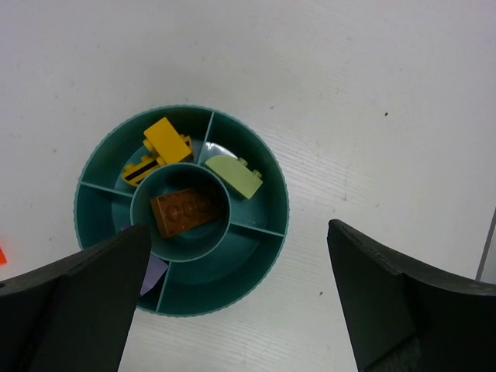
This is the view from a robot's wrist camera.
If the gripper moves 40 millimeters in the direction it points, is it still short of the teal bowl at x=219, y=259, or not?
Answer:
yes
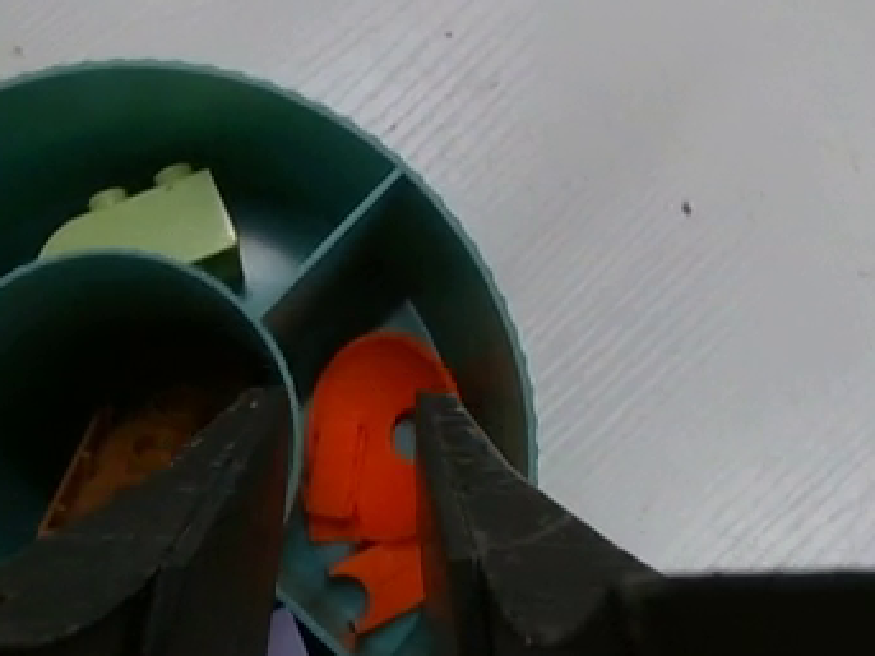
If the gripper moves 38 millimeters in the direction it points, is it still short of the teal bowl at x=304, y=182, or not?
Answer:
yes
